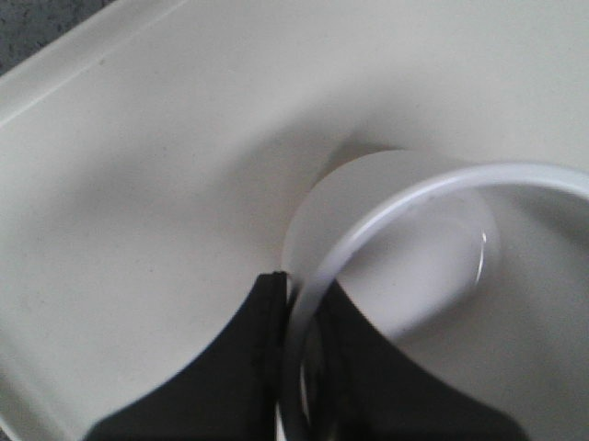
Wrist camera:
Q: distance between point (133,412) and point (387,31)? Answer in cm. 17.0 cm
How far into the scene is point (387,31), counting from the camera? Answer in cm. 18.6 cm
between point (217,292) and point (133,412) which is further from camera Point (217,292)
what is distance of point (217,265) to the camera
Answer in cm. 17.9 cm
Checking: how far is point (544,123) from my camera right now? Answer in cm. 19.6 cm
